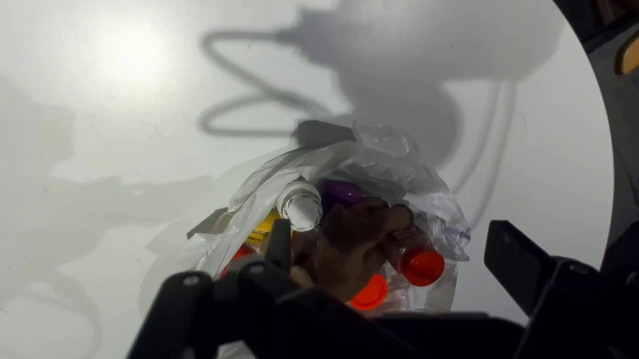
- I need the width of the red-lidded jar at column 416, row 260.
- 6.3cm
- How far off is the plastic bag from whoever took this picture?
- 34.7cm
